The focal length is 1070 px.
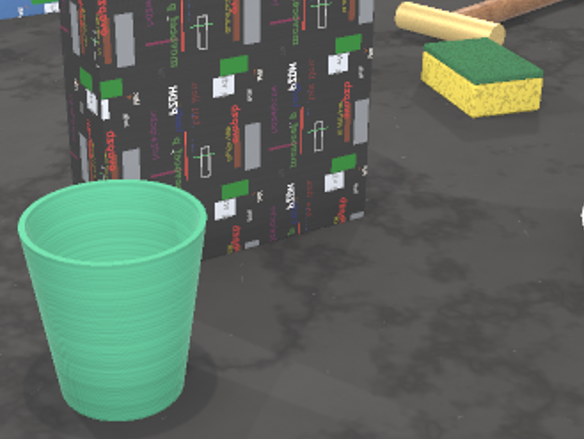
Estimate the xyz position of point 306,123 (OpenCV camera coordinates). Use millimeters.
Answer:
(8, -58, 647)

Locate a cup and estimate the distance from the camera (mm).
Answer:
(116, 304), 467 mm

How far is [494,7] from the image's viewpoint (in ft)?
3.511

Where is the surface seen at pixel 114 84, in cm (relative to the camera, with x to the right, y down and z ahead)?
(-9.6, -7.3, 56.7)

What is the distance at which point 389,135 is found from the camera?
0.827 meters

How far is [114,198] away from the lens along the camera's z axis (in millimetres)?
532

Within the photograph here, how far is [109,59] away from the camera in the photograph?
559mm

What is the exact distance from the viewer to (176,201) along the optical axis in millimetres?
522

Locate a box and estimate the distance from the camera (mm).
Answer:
(224, 47), 594 mm

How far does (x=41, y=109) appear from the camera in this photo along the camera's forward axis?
869mm

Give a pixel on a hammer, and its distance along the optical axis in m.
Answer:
(505, 6), 1.081 m

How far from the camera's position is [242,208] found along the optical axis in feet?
2.123

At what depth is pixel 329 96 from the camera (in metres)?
0.648
